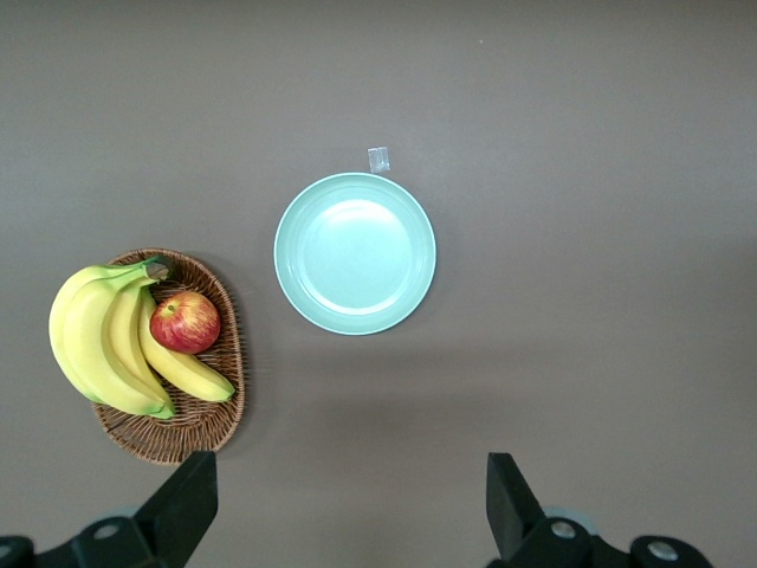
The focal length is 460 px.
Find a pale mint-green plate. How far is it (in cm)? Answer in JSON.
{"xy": [356, 245], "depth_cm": 57.3}
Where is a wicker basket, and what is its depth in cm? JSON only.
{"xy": [204, 425], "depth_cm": 60.4}
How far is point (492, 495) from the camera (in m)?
0.14
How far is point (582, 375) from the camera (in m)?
0.58
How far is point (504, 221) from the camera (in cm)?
56.6
